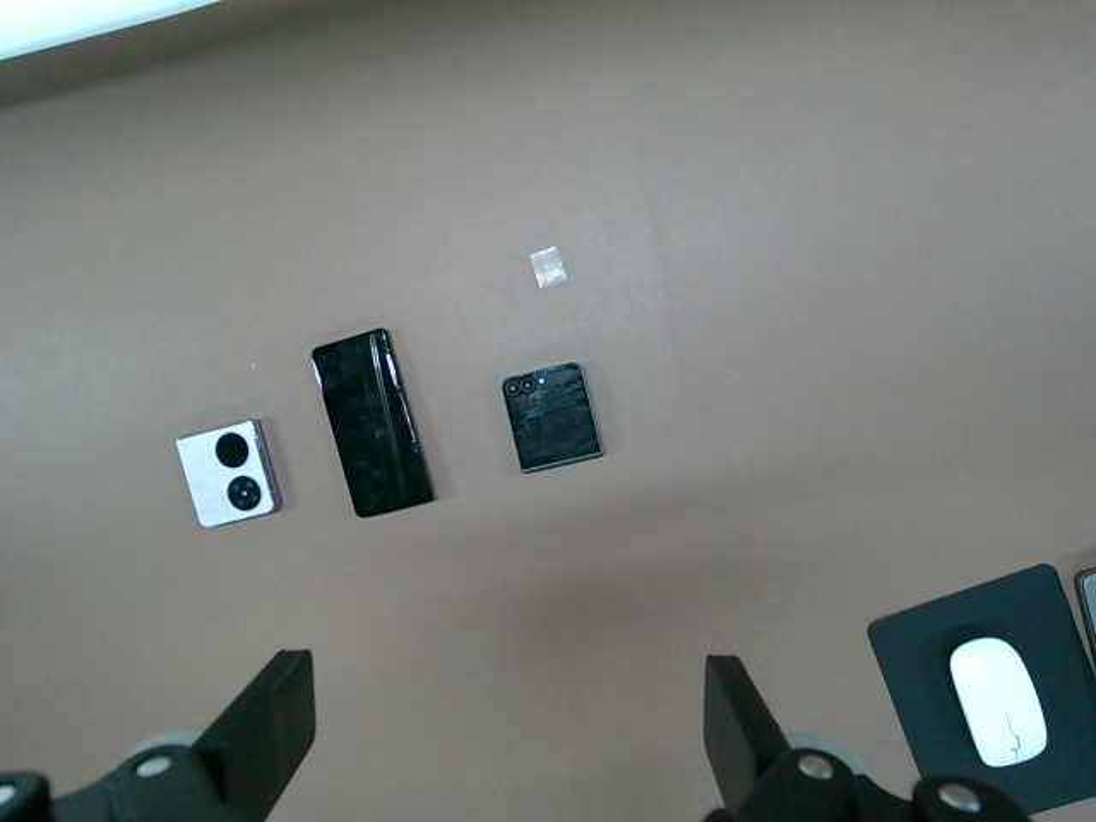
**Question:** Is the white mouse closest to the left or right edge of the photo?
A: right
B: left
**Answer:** A

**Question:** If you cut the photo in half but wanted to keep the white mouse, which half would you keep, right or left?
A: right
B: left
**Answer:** A

